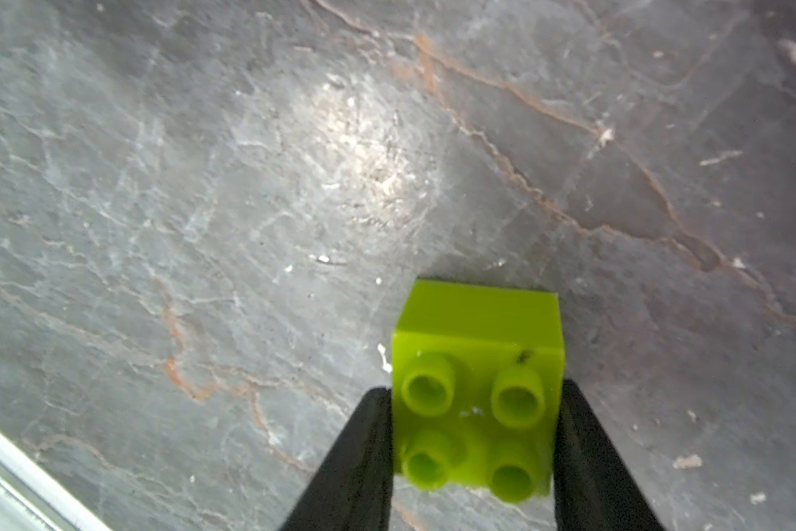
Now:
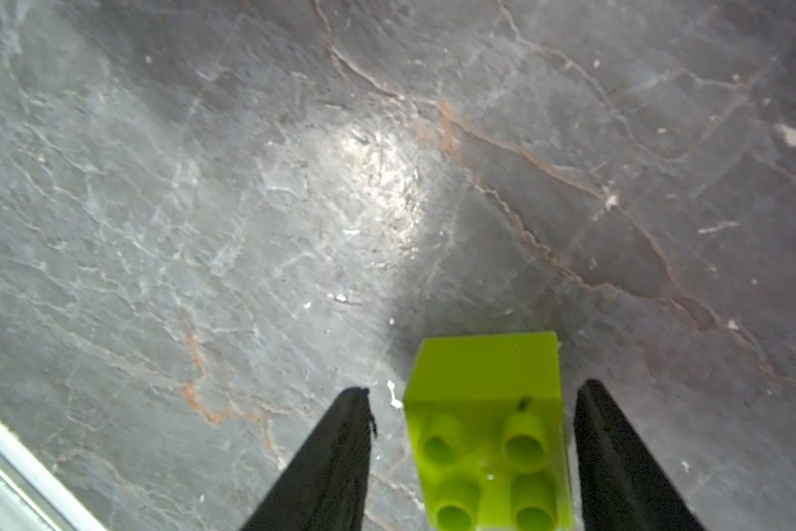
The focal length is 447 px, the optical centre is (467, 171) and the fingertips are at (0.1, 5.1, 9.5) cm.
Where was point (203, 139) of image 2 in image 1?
[166, 93]
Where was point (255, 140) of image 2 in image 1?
[221, 91]
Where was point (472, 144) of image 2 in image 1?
[455, 81]
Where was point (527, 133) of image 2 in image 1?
[513, 65]
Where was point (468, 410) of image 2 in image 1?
[460, 354]
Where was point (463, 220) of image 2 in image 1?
[448, 165]
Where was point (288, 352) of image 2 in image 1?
[271, 320]
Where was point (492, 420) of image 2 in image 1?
[485, 370]
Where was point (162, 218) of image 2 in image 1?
[129, 183]
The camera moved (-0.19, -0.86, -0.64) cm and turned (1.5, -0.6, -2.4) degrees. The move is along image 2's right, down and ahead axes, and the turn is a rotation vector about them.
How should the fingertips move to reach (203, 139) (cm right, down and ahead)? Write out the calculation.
In image 1: (166, 93)
Lens distortion: small
Corrected for the turn = (166, 93) rotated by (-1.5, 0.6, 2.4) degrees = (177, 93)
Shift in y = 93 − 139 = -46 px
Pixels from centre = 93 − 171 = -78 px
Depth = (focal length × move down − pixels from centre × move ahead) / shift = (447 × (-0.86) − (-78) × (-0.64)) / (-46) = (-384.42 − 49.92) / (-46) = -434.34 / (-46) = 9.4 cm
Right of the camera = (x − centre x) × depth / focal length = (203 − 467) × 9.4 / 447 = -5.6 cm
Down from the camera = (y − centre y) × depth / focal length = (139 − 171) × 9.4 / 447 = -0.7 cm
Offset = (right, down, depth) − fingertips = (-5.6, -0.7, 9.4) − (0.1, 5.1, 9.5) = (-5.7, -5.8, -0.1) cm
Would closing now pinch that exact spot? no
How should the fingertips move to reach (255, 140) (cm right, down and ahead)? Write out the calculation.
In image 1: (221, 91)
Lens distortion: small
Corrected for the turn = (221, 91) rotated by (-1.5, 0.6, 2.4) degrees = (231, 93)
Shift in y = 93 − 140 = -47 px
Pixels from centre = 93 − 171 = -78 px
Depth = (focal length × move down − pixels from centre × move ahead) / shift = (447 × (-0.86) − (-78) × (-0.64)) / (-47) = (-384.42 − 49.92) / (-47) = -434.34 / (-47) = 9.2 cm
Right of the camera = (x − centre x) × depth / focal length = (255 − 467) × 9.2 / 447 = -4.4 cm
Down from the camera = (y − centre y) × depth / focal length = (140 − 171) × 9.2 / 447 = -0.6 cm
Offset = (right, down, depth) − fingertips = (-4.4, -0.6, 9.2) − (0.1, 5.1, 9.5) = (-4.5, -5.7, -0.3) cm
Would closing now pinch that exact spot? no
